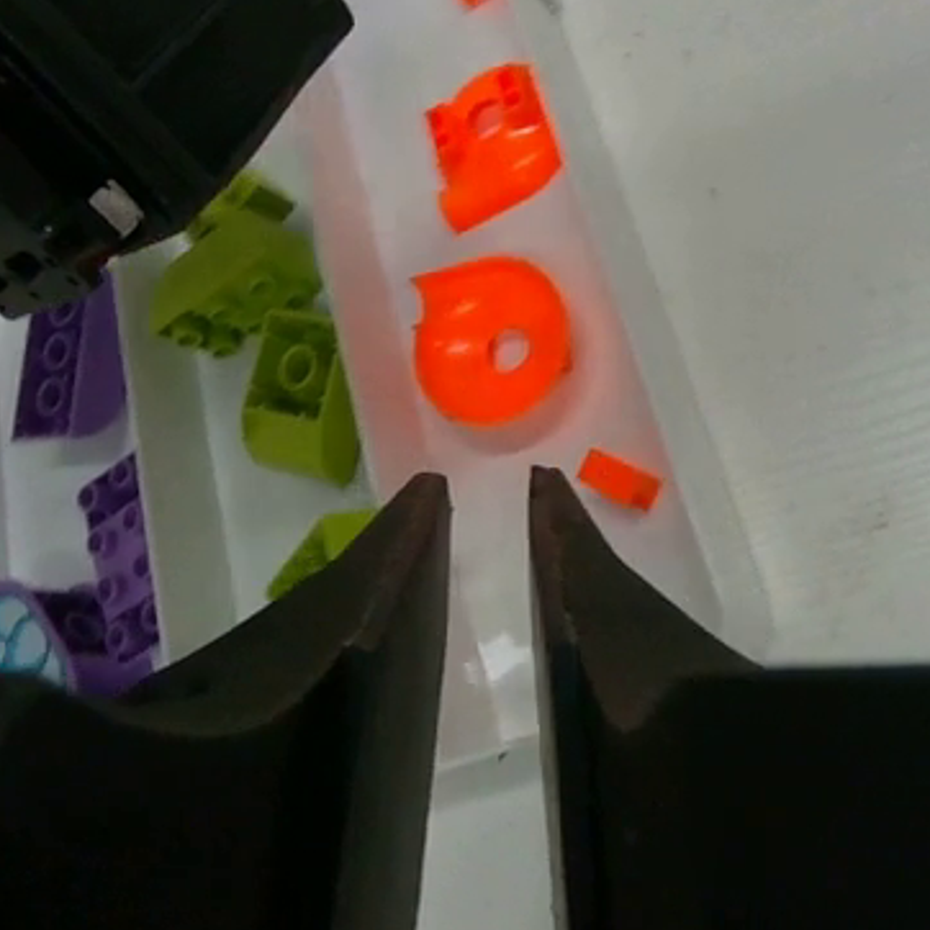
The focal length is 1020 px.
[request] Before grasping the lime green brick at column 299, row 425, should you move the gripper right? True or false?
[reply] false
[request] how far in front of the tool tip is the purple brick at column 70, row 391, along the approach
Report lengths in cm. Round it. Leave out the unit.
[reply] 13
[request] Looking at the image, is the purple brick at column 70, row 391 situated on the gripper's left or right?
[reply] left
